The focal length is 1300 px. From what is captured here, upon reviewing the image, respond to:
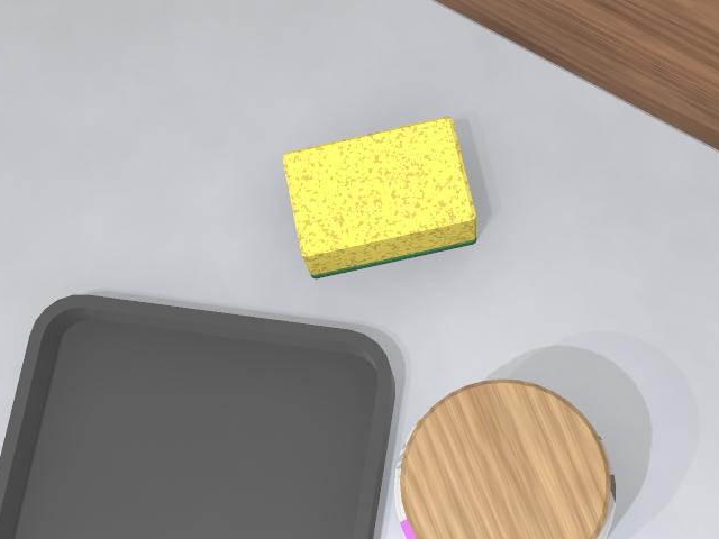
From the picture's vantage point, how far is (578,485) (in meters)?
0.491

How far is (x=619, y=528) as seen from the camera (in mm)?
611

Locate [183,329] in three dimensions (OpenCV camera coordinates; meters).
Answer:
(-0.089, 0.030, 0.655)

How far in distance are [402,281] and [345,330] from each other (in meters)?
0.049

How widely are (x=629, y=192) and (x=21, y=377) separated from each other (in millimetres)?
317

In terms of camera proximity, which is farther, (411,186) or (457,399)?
(411,186)

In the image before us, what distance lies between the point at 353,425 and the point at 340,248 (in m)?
0.086

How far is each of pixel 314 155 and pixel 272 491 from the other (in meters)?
0.165

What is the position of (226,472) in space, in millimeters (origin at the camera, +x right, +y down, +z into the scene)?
(-65, 99, 634)

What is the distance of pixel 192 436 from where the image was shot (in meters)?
0.642

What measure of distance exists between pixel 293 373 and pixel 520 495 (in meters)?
0.184

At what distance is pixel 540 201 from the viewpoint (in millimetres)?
665

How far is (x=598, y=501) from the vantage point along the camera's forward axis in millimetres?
489

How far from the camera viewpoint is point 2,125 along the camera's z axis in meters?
0.708

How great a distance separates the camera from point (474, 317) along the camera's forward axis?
0.649 metres

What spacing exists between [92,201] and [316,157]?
131mm

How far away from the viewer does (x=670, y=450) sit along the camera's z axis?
2.034 ft

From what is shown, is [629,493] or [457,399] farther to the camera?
[629,493]

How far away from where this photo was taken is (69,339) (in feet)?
2.176

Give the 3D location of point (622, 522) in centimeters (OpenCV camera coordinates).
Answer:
(12.3, 11.9, 61.2)
